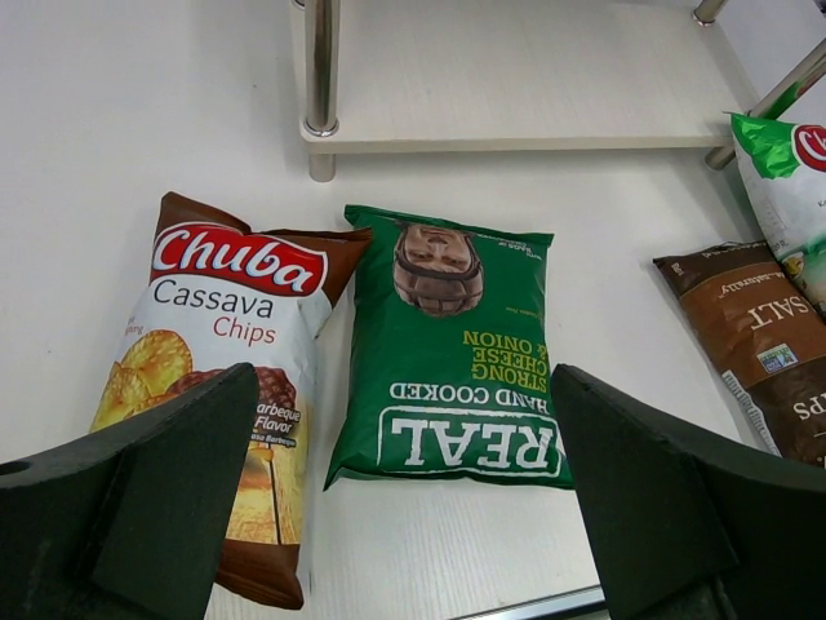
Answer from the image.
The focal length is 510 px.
Does aligning the hand with the bag @ (452, 399) involve moving right? Return a boolean.
Answer: true
